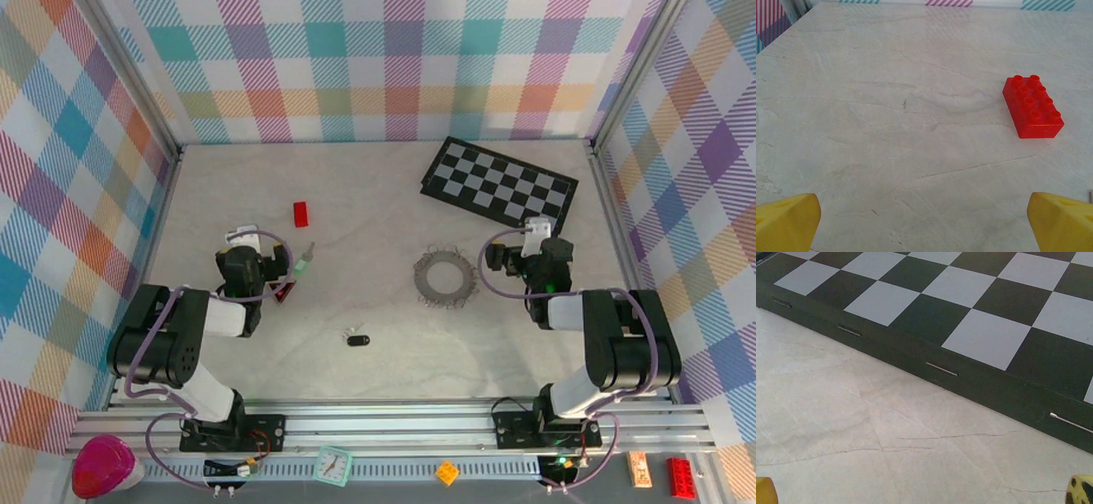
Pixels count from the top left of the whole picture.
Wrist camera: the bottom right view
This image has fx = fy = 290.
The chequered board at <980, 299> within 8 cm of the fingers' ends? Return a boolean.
False

